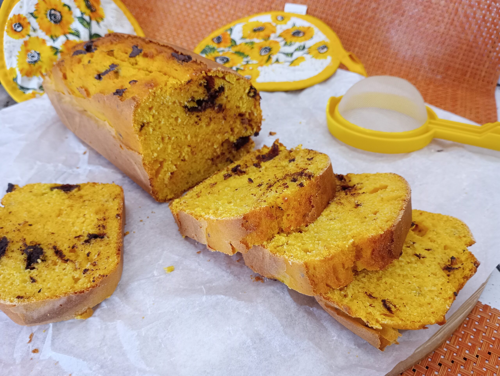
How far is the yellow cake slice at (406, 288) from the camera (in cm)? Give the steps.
Opposite edges: (351, 331), (468, 227)
Actual span: about 9.0 cm
Span in pixels = sqrt((468 - 351)^2 + (331 - 227)^2) = 157 px
Focal length: about 400 px
Distance from the camera = focal length * actual span / span in pixels = 400 * 9.0 / 157 = 22.9 cm
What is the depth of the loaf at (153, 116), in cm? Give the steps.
Opposite edges: (81, 42), (231, 163)
Actual span: about 15.9 cm
Span in pixels = sqrt((231 - 81)^2 + (163 - 42)^2) = 193 px
Distance from the camera = focal length * actual span / span in pixels = 400 * 15.9 / 193 = 33.0 cm
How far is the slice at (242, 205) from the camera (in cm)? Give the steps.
Opposite edges: (180, 232), (331, 165)
Actual span: about 10.5 cm
Span in pixels = sqrt((331 - 180)^2 + (232 - 165)^2) = 165 px
Distance from the camera = focal length * actual span / span in pixels = 400 * 10.5 / 165 = 25.5 cm
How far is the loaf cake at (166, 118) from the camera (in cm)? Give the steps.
Opposite edges: (78, 43), (227, 165)
Actual span: about 15.9 cm
Span in pixels = sqrt((227 - 78)^2 + (165 - 43)^2) = 193 px
Distance from the camera = focal length * actual span / span in pixels = 400 * 15.9 / 193 = 33.0 cm
